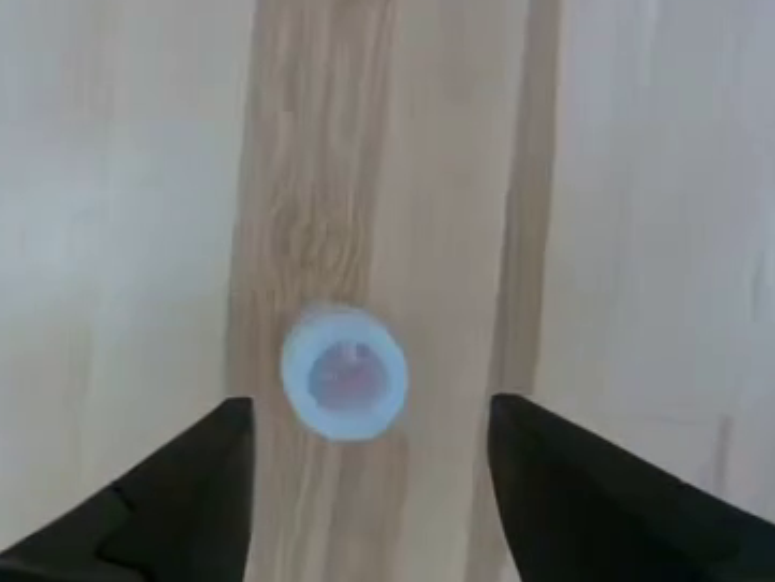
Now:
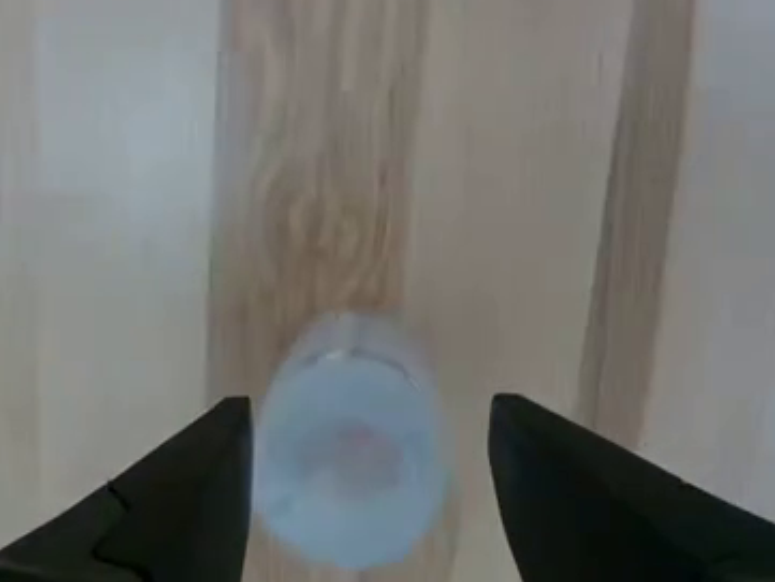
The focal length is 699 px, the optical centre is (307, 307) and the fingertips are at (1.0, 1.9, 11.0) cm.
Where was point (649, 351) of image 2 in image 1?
[536, 331]
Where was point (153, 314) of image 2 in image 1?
[186, 312]
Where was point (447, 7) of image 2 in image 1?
[400, 96]
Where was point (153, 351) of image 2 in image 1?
[184, 340]
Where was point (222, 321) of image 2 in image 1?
[237, 316]
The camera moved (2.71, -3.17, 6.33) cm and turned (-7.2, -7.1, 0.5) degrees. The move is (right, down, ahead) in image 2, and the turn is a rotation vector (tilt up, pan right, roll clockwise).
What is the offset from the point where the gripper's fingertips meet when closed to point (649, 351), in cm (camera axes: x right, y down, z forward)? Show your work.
Same point in image 1: (536, 331)
Lens distortion: small
Without the rotation = (536, 331) rotated by (7.2, 7.1, -0.5) degrees = (638, 239)
Shift in y = 239 - 351 = -112 px
Pixels from centre = 239 - 307 = -68 px
Depth = (focal length · move down - pixels from centre · move ahead) / shift = (699 · (-3.17) - (-68) · 6.33) / (-112) = (-2215.83 - (-430.44)) / (-112) = -1785.39 / (-112) = 15.9 cm
Right of the camera = (x - centre x) · depth / focal length = (649 - 307) · 15.9 / 699 = 7.8 cm
Down from the camera = (y - centre y) · depth / focal length = (351 - 307) · 15.9 / 699 = 1.0 cm
From the fingertips = (right, down, depth) - fingertips = (7.8, 1.0, 15.9) - (1.0, 1.9, 11.0) = (6.8, -0.9, 4.9) cm
Between the fingers? no
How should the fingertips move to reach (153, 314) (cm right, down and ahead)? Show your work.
Same point in image 1: (186, 312)
Lens distortion: small
Without the rotation = (186, 312) rotated by (7.2, 7.1, -0.5) degrees = (273, 225)
Shift in x = 273 - 153 = 120 px
Pixels from centre = 273 - 307 = -34 px
Depth = (focal length · move right - pixels from centre · move ahead) / shift = (699 · 2.71 - (-34) · 6.33) / 120 = (1894.29 - (-215.22)) / 120 = 2109.51 / 120 = 17.6 cm
Right of the camera = (x - centre x) · depth / focal length = (153 - 307) · 17.6 / 699 = -3.9 cm
Down from the camera = (y - centre y) · depth / focal length = (314 - 307) · 17.6 / 699 = 0.2 cm
From the fingertips = (right, down, depth) - fingertips = (-3.9, 0.2, 17.6) - (1.0, 1.9, 11.0) = (-4.9, -1.7, 6.6) cm
Between the fingers? no
